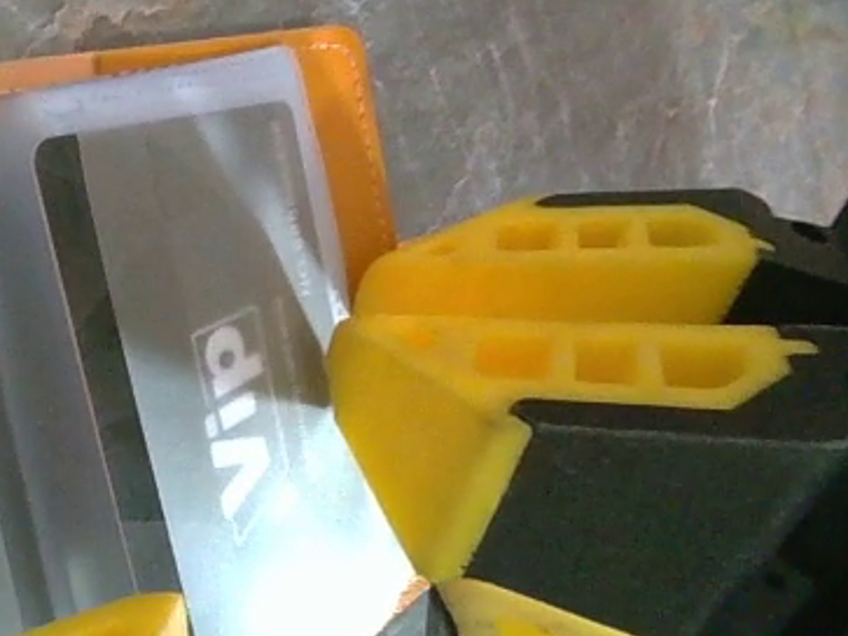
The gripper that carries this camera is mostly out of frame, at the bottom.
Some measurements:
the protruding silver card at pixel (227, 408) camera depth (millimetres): 127
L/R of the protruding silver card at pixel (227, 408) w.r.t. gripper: left
